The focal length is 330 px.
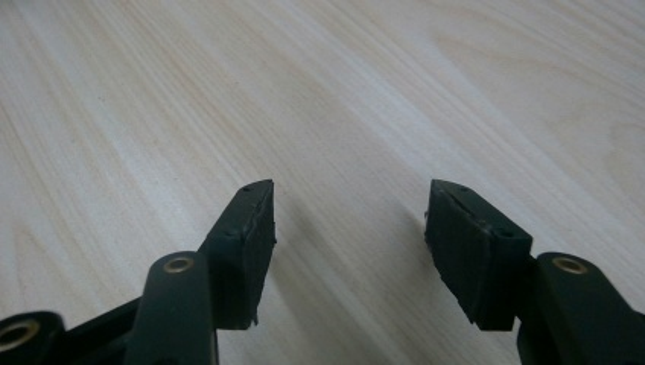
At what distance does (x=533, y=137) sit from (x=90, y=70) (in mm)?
189

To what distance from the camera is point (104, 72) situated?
0.484ft

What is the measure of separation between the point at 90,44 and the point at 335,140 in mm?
127

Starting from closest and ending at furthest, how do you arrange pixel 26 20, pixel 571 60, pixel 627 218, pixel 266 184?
pixel 266 184
pixel 627 218
pixel 571 60
pixel 26 20

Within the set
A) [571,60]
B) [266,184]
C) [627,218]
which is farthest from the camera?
[571,60]

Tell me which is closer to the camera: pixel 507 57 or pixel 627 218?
pixel 627 218

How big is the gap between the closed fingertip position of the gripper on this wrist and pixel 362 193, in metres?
0.009

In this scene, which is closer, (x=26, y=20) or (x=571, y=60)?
(x=571, y=60)

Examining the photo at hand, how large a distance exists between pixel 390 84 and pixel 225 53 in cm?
7.4

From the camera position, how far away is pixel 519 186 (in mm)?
117

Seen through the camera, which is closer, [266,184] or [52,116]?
[266,184]

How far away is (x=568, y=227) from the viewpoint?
4.36 inches

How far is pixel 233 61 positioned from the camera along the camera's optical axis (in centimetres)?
14.5

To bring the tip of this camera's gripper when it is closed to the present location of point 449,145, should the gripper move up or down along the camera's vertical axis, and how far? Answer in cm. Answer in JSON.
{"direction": "up", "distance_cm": 2.0}

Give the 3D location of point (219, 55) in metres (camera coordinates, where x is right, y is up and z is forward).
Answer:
(-0.045, 0.056, 0.147)

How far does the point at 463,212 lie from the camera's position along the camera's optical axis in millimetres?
76

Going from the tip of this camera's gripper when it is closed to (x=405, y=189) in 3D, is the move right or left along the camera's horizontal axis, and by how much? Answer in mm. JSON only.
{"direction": "right", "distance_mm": 21}

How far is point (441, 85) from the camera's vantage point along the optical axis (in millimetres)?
134

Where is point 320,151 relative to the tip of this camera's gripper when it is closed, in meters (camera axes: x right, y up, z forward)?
(-0.009, 0.018, 0.014)

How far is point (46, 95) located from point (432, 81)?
6.58 inches

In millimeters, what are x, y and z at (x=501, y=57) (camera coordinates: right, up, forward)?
(75, 52, 137)

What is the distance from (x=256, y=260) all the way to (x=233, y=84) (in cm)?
9.1

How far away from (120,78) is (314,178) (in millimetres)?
100

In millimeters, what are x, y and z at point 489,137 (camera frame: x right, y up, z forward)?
(63, 17, 124)

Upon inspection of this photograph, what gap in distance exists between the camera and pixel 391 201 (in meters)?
0.12

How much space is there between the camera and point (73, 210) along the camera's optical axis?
12.4 centimetres

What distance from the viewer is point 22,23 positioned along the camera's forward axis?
0.16 meters
